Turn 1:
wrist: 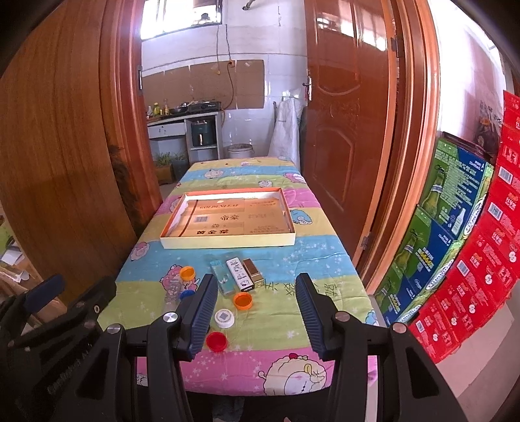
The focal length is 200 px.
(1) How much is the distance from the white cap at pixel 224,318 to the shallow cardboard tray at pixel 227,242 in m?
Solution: 0.176
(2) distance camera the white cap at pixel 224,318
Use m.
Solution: 0.278
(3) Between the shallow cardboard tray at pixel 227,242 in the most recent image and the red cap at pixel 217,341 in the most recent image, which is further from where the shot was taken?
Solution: shallow cardboard tray
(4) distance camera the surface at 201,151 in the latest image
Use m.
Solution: 2.064
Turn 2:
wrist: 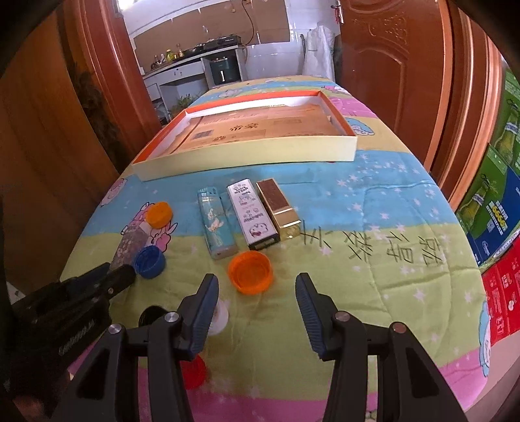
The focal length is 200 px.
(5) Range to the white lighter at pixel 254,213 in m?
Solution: 0.167
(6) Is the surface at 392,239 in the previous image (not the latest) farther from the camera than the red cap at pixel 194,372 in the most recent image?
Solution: Yes
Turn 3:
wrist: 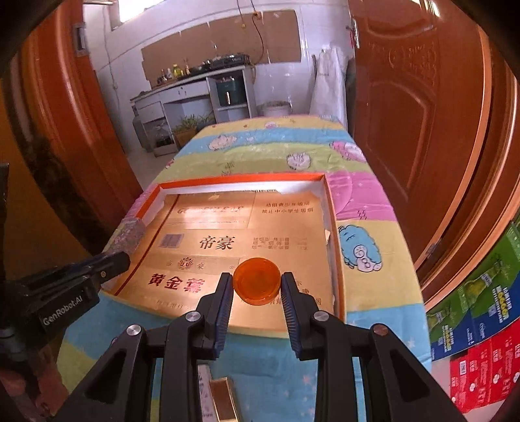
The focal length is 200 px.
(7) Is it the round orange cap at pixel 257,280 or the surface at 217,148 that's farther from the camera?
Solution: surface at 217,148
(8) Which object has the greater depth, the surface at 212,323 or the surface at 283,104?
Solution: surface at 283,104
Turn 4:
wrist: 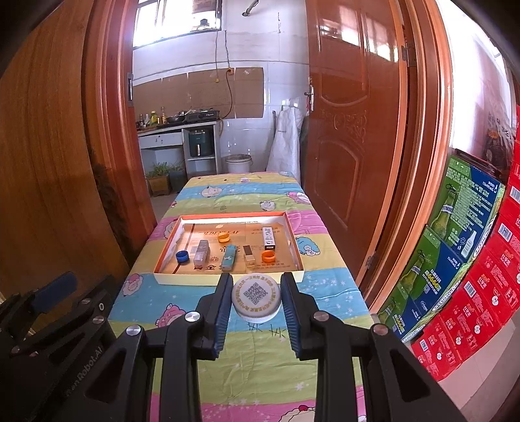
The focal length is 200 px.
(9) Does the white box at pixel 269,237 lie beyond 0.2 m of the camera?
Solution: Yes
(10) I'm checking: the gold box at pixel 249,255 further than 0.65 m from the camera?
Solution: No
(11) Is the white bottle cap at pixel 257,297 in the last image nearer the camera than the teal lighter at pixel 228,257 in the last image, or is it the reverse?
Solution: white bottle cap
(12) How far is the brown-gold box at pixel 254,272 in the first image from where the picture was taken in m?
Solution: 0.351
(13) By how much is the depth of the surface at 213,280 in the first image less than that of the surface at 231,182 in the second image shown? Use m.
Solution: 0.102
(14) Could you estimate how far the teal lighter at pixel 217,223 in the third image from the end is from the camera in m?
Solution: 0.168
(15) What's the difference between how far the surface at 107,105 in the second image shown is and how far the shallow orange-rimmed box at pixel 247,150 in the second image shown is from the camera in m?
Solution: 0.046
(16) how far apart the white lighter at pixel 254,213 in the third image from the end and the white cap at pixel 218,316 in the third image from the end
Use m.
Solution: 0.087
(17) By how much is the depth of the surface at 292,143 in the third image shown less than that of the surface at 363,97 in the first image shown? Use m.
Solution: 0.167
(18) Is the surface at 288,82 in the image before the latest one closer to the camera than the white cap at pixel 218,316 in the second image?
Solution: No
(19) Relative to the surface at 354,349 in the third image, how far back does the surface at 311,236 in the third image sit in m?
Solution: 0.184
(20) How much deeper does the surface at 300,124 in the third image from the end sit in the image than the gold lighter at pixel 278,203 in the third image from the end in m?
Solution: 0.113
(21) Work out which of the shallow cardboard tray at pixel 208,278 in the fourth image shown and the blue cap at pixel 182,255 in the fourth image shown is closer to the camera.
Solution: shallow cardboard tray
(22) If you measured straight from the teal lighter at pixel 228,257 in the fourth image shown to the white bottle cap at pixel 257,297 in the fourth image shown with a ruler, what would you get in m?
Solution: 0.311
